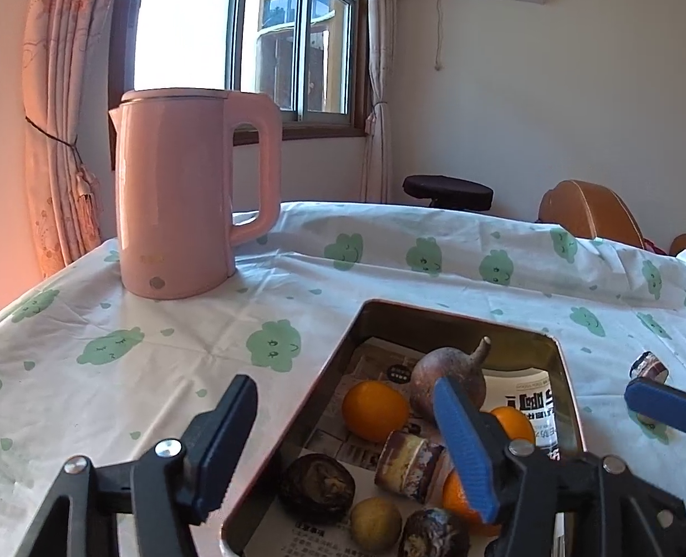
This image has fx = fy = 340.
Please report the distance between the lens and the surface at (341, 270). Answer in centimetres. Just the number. 37.5
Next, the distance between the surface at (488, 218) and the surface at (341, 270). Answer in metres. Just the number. 0.221
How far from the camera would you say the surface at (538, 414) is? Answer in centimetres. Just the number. 18.6
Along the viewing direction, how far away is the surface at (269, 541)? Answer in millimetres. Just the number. 121
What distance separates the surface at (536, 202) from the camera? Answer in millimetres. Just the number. 2168
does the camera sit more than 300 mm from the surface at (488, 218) Yes
